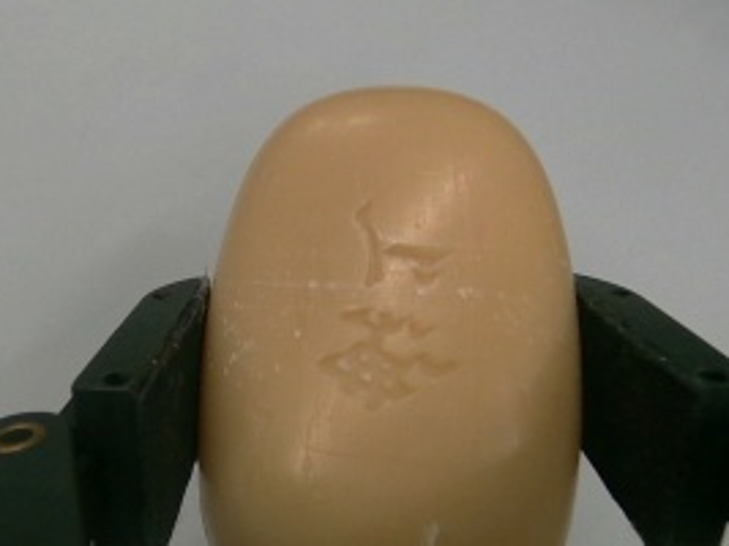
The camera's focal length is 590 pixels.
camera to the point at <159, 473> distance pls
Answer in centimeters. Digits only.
7
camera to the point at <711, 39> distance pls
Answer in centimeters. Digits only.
26
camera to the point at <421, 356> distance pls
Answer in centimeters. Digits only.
7
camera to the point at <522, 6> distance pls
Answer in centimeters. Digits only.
26
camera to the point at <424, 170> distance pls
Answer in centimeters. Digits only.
8
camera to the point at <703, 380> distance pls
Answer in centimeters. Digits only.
7
